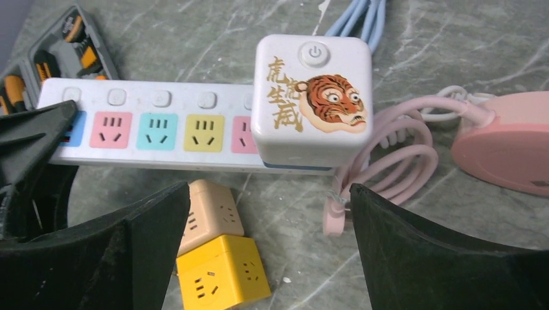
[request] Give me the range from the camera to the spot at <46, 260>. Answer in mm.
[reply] Somewhere near 59 millimeters.
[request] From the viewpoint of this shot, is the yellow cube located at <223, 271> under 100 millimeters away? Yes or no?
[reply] no
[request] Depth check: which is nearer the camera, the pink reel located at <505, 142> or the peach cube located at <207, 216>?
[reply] That's the pink reel.
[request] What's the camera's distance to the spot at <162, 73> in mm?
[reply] Estimated at 370 millimeters.
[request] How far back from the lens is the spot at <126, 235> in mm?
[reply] Looks like 88 millimeters.
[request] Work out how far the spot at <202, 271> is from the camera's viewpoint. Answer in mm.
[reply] Its depth is about 245 millimeters.
